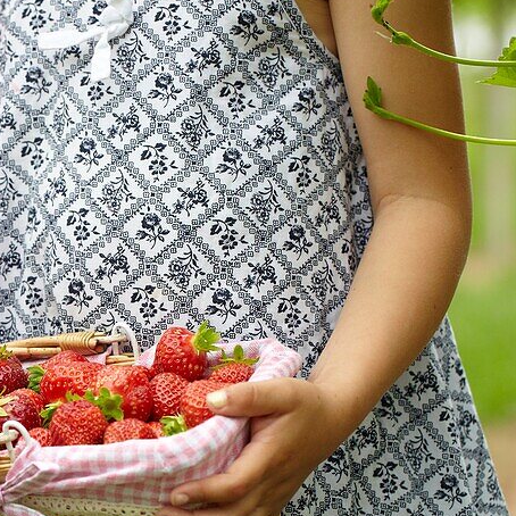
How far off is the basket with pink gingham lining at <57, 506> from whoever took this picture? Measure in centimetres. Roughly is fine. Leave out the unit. 117
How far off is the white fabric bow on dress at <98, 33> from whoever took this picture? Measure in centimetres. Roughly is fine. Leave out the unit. 129
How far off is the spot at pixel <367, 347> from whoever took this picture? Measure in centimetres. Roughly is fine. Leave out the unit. 122
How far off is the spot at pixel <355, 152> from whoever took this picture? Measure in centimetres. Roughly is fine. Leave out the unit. 129
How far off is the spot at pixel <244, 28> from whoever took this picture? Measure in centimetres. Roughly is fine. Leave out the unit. 126
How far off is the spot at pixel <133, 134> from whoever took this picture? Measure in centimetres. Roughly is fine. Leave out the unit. 129
